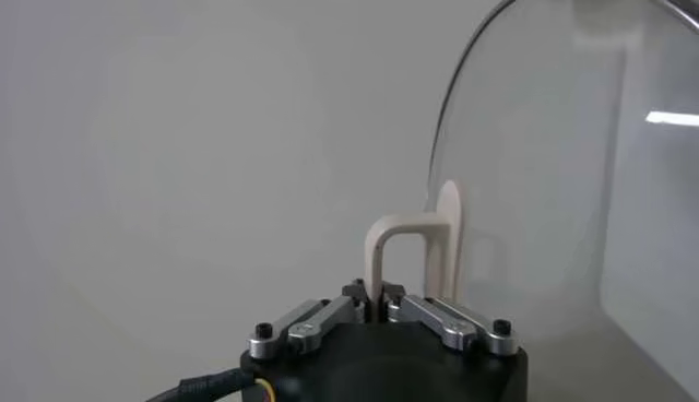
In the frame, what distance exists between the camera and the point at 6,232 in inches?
28.22

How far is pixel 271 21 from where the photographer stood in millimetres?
536

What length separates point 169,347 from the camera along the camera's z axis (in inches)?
28.40

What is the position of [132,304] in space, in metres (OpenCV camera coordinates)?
(-0.442, 0.200, 0.714)

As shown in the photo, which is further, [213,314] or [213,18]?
[213,314]

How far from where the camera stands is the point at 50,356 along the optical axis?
781 mm

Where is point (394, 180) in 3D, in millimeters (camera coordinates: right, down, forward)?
(68, -38, 583)

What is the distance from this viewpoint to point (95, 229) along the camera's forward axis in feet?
2.231

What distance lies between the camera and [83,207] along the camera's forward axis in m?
0.670

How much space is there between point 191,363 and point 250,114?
0.516 meters

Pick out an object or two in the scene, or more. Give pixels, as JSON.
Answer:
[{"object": "glass lid", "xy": [545, 164]}]

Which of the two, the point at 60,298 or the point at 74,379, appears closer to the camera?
the point at 60,298

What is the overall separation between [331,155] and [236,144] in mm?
161

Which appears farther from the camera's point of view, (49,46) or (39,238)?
(39,238)

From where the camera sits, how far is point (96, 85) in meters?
0.599

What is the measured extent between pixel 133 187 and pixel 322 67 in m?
0.405

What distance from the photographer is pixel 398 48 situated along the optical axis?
52.8cm

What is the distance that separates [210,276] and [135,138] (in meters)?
0.277
